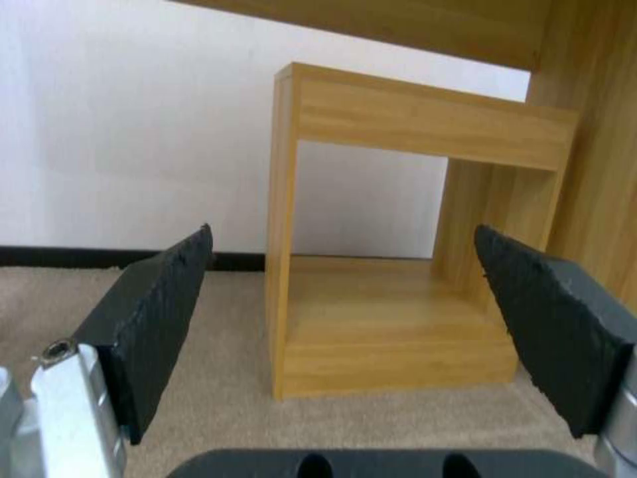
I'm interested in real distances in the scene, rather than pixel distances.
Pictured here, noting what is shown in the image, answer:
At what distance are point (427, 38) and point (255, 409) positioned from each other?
2.231 feet

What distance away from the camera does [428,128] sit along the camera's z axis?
0.515 m

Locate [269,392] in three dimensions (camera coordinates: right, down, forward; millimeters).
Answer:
(-100, 229, 637)

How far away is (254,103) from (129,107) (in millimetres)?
329

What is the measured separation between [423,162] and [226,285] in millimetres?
699

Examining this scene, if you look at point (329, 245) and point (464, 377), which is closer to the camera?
point (464, 377)

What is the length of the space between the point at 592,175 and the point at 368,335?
499 mm

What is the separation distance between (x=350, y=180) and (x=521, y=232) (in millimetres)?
510

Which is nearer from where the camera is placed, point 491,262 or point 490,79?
point 491,262

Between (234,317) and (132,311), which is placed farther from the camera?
(234,317)

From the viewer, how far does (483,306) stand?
2.631 ft

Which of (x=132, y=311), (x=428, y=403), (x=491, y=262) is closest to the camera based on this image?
(x=132, y=311)

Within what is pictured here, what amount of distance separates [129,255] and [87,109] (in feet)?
1.026

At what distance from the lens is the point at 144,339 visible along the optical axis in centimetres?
8.1

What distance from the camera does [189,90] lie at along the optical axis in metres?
0.873

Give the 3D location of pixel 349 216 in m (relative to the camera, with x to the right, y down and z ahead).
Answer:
(0.097, -0.054, 1.075)

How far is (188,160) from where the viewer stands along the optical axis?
91.1 centimetres

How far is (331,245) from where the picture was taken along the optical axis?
1088mm

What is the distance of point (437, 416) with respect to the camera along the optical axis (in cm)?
66.7

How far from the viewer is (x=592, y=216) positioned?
2.035 ft

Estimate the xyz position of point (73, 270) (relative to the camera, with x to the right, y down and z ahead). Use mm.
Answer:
(-666, 66, 859)

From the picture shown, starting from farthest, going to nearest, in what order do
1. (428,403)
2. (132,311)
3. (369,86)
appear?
(428,403), (369,86), (132,311)

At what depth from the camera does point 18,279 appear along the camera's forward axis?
785mm
